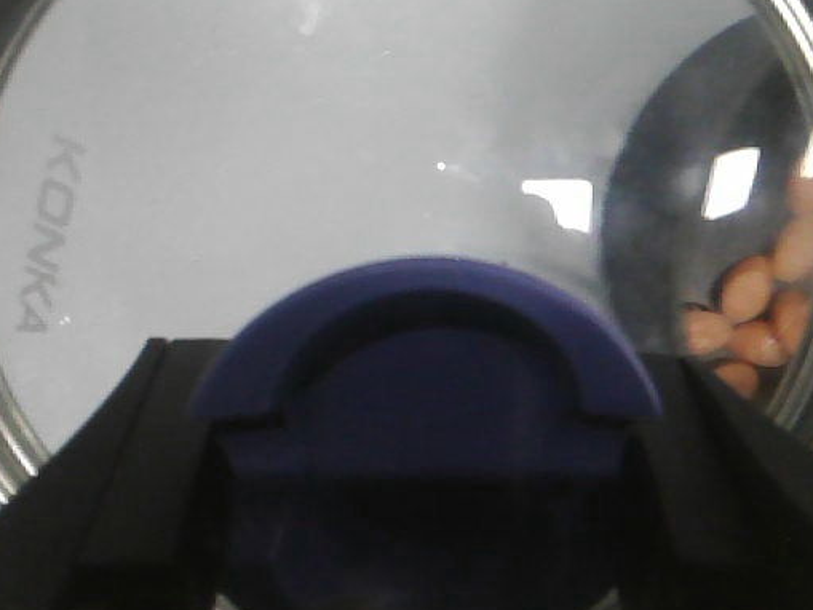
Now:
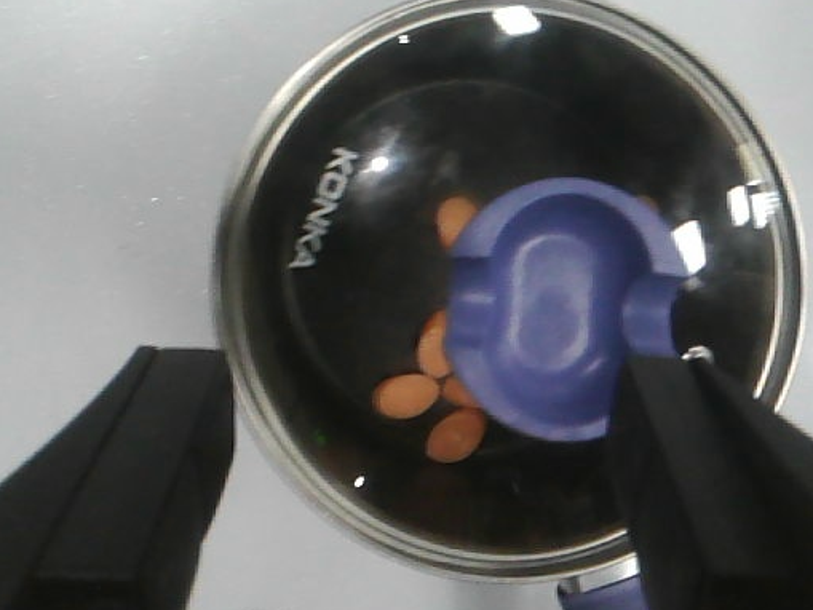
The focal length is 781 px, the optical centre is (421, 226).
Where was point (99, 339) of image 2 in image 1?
[423, 191]
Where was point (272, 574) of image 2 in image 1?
hidden
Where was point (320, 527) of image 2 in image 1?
hidden
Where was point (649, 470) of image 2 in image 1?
on the gripper
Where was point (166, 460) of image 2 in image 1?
on the gripper
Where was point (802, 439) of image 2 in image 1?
on the gripper
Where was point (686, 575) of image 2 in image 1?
on the gripper
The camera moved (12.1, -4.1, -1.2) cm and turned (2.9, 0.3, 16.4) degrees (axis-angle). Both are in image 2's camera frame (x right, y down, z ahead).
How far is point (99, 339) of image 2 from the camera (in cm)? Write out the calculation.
Match in image 1: (423, 191)
Lens distortion: small
Corrected for the turn = (423, 191) rotated by (-2.9, -0.3, -16.4) degrees = (415, 231)
Shift in x = 415 - 99 = 316 px
Pixels from centre = 415 - 421 = -6 px
Depth = (focal length · move right - pixels from centre · move ahead) / shift = (781 · 12.1 - (-6) · (-1.2)) / 316 = (9450.1 - 7.2) / 316 = 9442.9 / 316 = 29.9 cm
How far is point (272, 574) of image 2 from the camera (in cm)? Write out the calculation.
Match in image 1: hidden, so can't triangulate
Depth by eye ≈ 31.4 cm
